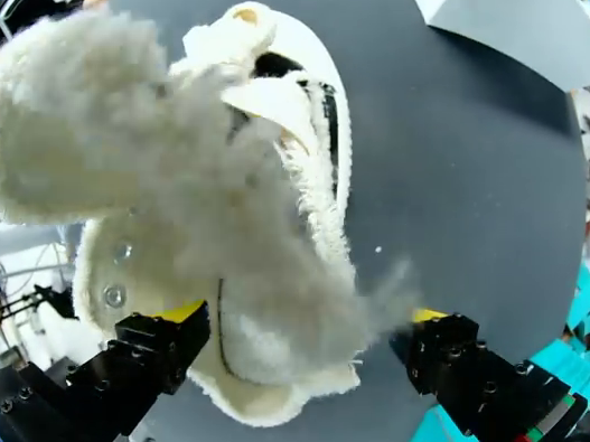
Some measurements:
Determine the distance from the dark table at pixel (466, 159) to the spot at pixel (486, 254). Answer in a sentence.
Measured point to point, the dark table at pixel (466, 159) and the spot at pixel (486, 254) are 8.1 cm apart.
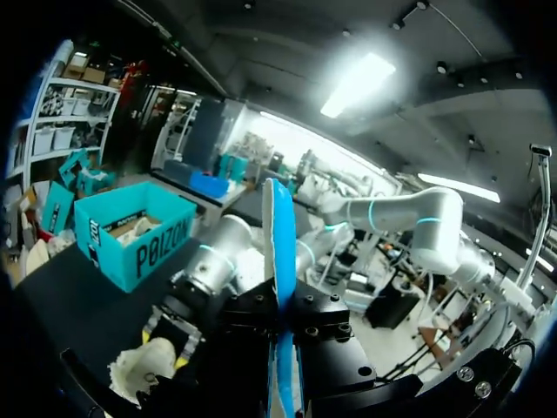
Determine the distance from the spot at pixel (279, 101) to the spot at pixel (219, 155). Answer in a sentence.
Measured point to point, the spot at pixel (279, 101) and the spot at pixel (219, 155) are 377.2 cm apart.
